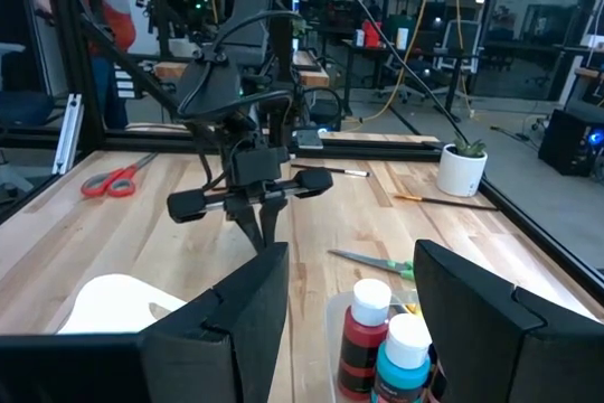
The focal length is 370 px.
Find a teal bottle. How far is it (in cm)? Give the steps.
Position in the image: (399, 358)
Edge pixels: (377, 356), (430, 364)
Span in pixels = √((430 - 377)² + (364 - 356)²) = 54 px
True span ≈ 3.4 cm
Depth = focal length × true span / span in pixels = 370 × 3.4 / 54 = 23.3 cm
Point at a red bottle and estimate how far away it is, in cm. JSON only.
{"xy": [359, 335], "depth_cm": 25.0}
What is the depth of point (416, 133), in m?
3.685
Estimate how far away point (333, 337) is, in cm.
34.6
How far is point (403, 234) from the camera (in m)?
0.517
